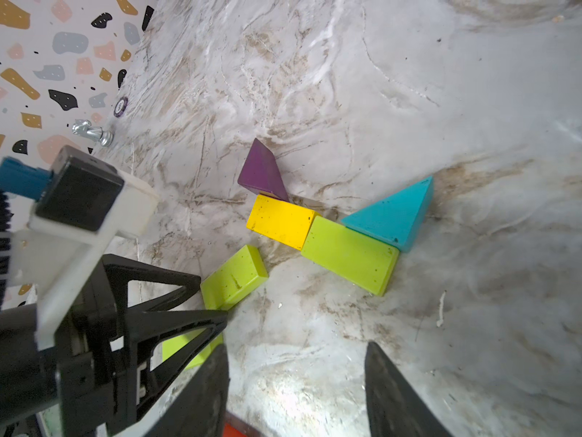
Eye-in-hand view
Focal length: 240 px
How far into the scene is the spot at (47, 257), counting from the camera?
Answer:
Maybe 0.124 m.
How far from the camera would you say the spot at (390, 418) is?
Answer:
That's 0.071 m.
How much is the distance from the spot at (390, 418) to the spot at (476, 384)?
Answer:
About 0.090 m.
Taking the spot at (352, 219) as the closer one, how much farther is the spot at (47, 139)?
Answer:
The spot at (47, 139) is 0.333 m farther back.
